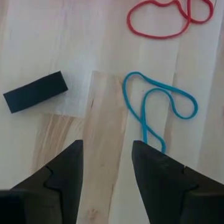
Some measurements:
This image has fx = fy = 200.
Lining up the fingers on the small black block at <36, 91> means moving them 5.8 centimeters left and 1.4 centimeters up.
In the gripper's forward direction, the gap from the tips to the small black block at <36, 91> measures 7.6 centimeters.
